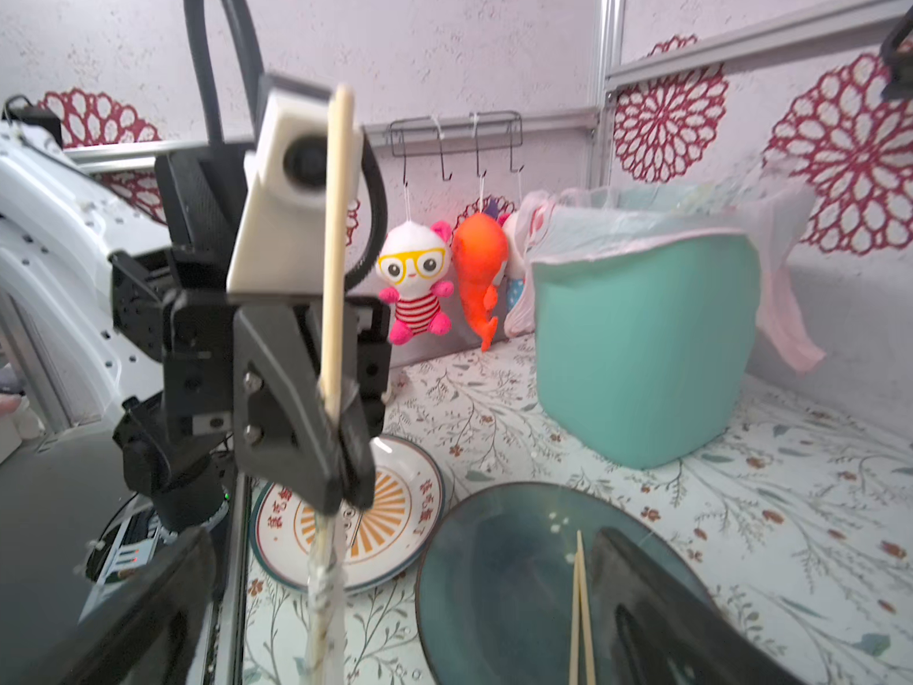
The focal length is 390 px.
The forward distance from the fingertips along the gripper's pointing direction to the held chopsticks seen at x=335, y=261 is 56 mm.
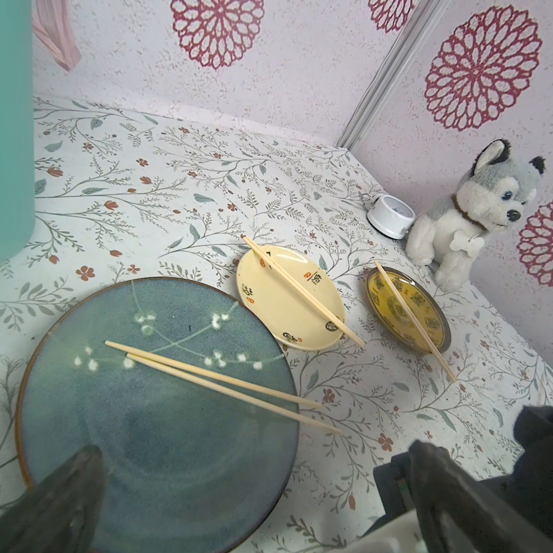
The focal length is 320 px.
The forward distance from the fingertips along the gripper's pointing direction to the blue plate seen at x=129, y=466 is 76 mm.
